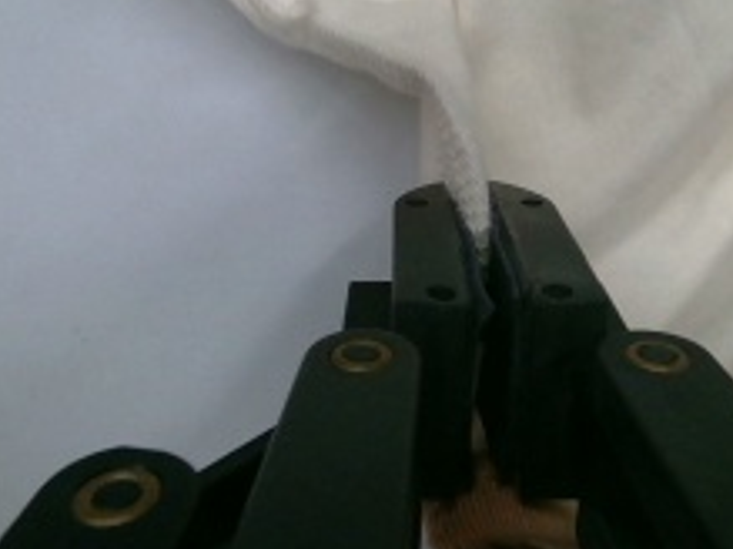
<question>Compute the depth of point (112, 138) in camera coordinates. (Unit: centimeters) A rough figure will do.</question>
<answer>13 centimeters or so.</answer>
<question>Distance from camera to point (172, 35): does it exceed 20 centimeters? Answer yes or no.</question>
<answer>No</answer>
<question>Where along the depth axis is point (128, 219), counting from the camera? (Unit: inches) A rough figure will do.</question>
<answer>The depth is 5 inches.</answer>
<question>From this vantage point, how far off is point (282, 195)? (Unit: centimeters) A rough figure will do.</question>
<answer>Looks like 12 centimeters.</answer>
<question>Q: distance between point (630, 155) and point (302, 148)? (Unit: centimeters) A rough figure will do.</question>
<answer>About 5 centimeters apart.</answer>
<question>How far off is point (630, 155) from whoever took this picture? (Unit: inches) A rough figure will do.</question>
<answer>I'd estimate 4 inches.</answer>
